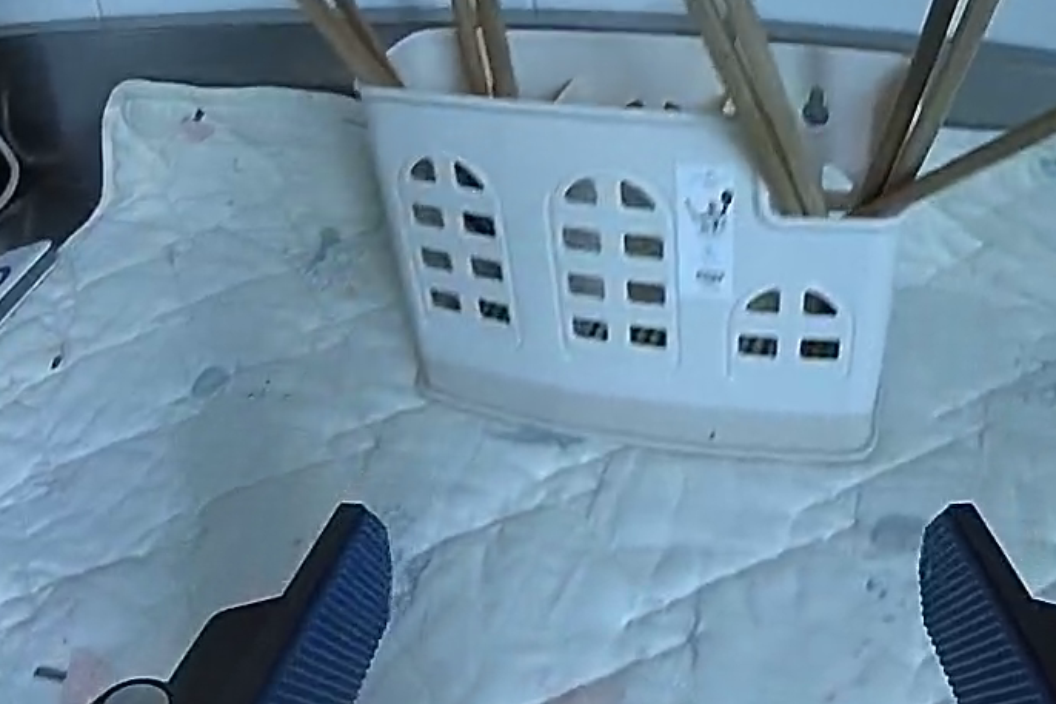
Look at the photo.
how wide the white basket is in centimetres? Tell me briefly.
=> Something like 19 centimetres.
